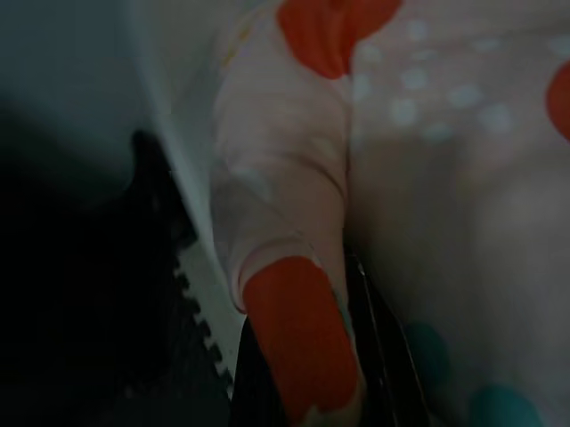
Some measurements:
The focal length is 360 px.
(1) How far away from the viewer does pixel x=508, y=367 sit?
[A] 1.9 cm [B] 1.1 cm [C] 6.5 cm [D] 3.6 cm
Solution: C
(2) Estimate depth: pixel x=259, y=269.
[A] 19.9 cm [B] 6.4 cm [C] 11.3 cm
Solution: B
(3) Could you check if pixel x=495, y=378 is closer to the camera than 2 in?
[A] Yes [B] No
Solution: B
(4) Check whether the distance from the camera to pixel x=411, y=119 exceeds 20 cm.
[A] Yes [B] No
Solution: B
